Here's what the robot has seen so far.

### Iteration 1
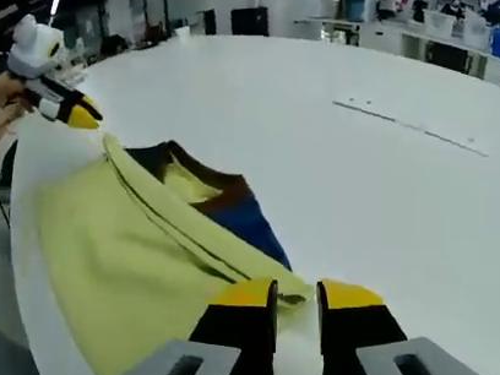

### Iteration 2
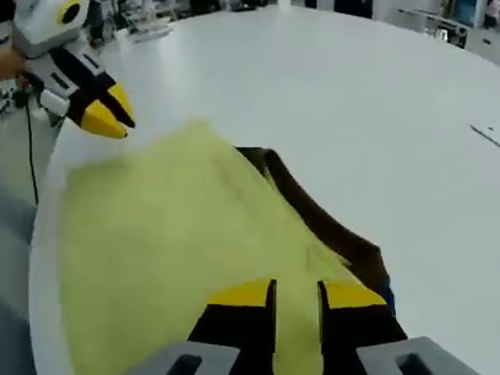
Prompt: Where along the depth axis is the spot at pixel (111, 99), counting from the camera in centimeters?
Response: around 23.3 cm

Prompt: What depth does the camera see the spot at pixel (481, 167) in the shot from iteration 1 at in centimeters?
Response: around 25.4 cm

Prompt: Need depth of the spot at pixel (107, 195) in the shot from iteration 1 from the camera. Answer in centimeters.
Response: around 29.3 cm

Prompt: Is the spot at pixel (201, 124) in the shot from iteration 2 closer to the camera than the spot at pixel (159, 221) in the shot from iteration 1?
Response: nope

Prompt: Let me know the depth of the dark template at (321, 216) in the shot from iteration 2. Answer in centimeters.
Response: around 18.4 cm

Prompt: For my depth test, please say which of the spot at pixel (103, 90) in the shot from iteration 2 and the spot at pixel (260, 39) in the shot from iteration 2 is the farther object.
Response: the spot at pixel (260, 39) in the shot from iteration 2

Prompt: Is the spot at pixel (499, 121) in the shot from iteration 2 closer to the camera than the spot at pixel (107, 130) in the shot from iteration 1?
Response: yep

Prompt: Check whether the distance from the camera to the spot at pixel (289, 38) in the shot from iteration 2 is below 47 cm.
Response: nope

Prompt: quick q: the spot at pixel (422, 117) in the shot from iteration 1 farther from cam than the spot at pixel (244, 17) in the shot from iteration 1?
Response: nope

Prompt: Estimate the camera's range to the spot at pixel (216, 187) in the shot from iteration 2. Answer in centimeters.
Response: around 23.4 cm

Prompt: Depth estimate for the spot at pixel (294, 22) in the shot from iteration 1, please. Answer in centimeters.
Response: around 246.3 cm

